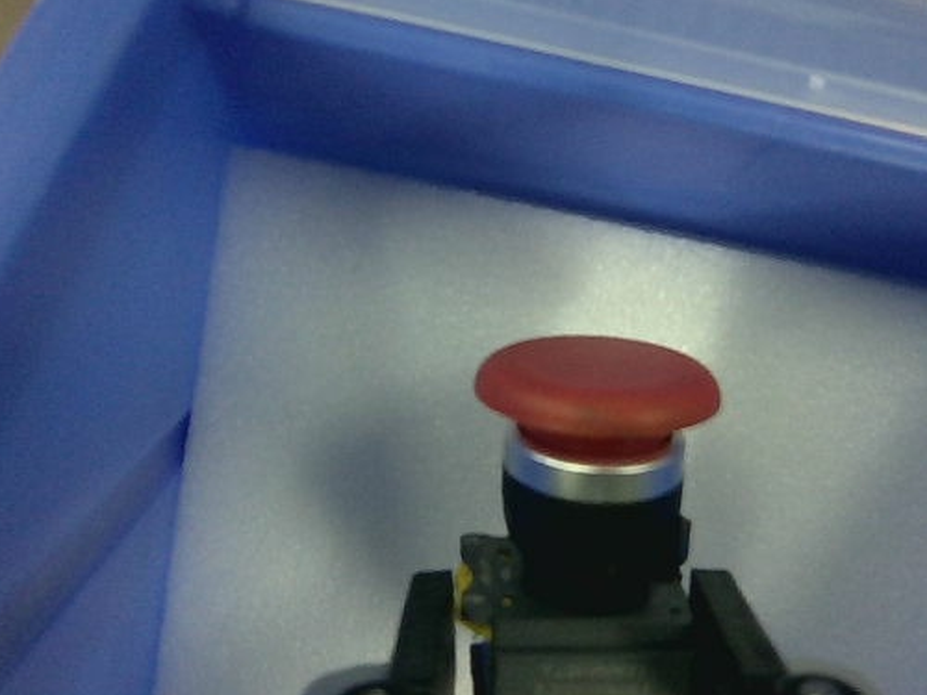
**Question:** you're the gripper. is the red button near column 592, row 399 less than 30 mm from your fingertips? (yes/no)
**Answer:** No

